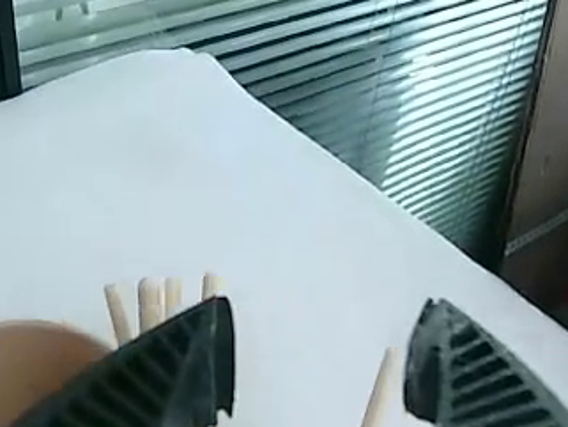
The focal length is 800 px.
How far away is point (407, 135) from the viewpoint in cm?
107.1

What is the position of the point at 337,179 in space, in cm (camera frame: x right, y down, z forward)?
(4.0, -2.5, 60.0)

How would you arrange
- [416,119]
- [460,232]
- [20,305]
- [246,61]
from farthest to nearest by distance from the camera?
[460,232]
[416,119]
[246,61]
[20,305]

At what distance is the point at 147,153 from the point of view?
598mm

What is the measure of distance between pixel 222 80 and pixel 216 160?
10.5 cm

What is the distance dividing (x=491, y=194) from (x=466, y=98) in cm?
22.9

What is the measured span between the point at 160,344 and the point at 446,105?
1.015 metres

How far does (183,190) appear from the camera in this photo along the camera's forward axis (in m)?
0.572

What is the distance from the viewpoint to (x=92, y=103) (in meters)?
0.632

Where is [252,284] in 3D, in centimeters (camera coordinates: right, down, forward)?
(-2.0, 4.5, 51.6)

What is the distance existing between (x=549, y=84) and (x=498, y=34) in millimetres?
126

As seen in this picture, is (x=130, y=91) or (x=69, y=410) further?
(x=130, y=91)

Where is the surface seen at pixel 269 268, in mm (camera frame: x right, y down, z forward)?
(-9, 36, 527)

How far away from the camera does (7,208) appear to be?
1.772ft

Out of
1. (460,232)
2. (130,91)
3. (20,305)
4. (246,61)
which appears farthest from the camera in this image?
(460,232)

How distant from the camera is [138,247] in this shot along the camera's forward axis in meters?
0.529

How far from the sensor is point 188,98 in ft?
2.136

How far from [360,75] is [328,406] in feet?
1.857

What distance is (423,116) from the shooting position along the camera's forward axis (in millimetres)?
1070

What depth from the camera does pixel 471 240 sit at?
1327 millimetres

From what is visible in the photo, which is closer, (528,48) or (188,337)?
(188,337)

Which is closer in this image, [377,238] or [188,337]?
[188,337]

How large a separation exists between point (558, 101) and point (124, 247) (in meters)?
0.852
